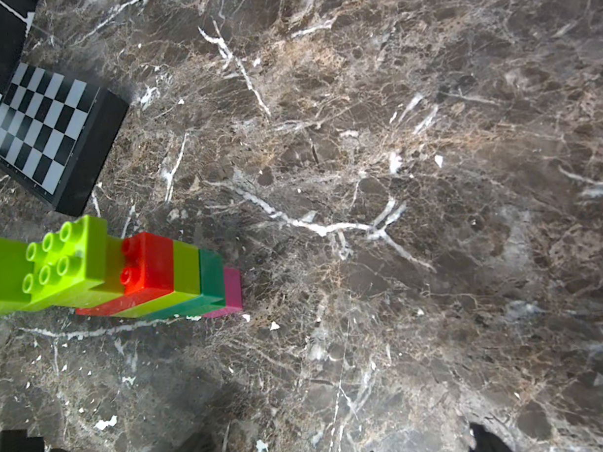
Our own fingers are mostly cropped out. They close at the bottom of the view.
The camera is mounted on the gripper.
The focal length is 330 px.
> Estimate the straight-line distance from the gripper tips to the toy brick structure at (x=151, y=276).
14.4 cm
